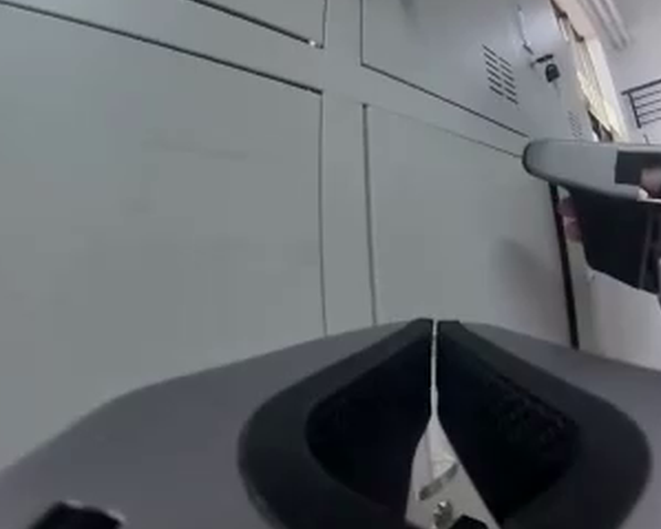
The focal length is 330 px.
the surface at (620, 127) → the surface at (653, 96) length: 39.7 inches
the surface at (434, 251) depth value: 8.7 inches
depth reading for the surface at (620, 127): 139.7 inches
the surface at (522, 34) camera distance: 14.2 inches
distance camera to the surface at (509, 14): 13.4 inches
the surface at (522, 133) z-depth: 12.4 inches
